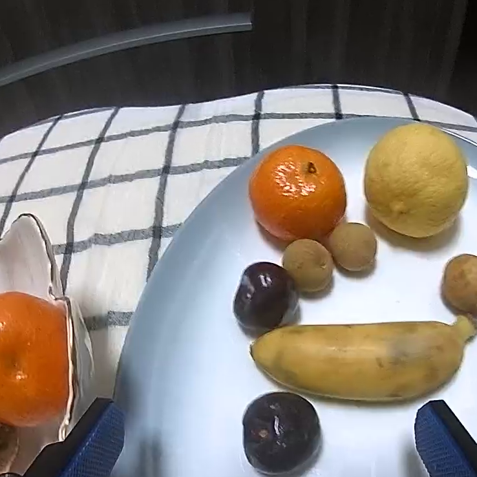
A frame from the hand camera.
toward the banana, the camera-relative depth direction for the checked cloth @ (119, 167): closer
In order to be centred horizontally, the lemon would have to be shifted to the left.
Horizontally in the image, the checked cloth @ (119, 167) is, relative to the banana, to the left.
To place the lemon at the long handle, the robot would have to move it horizontally to the left in the image.
To place the checked cloth @ (119, 167) at the mandarin, the robot would have to move it horizontally to the right in the image.
depth from camera, the long handle vs the mandarin: farther
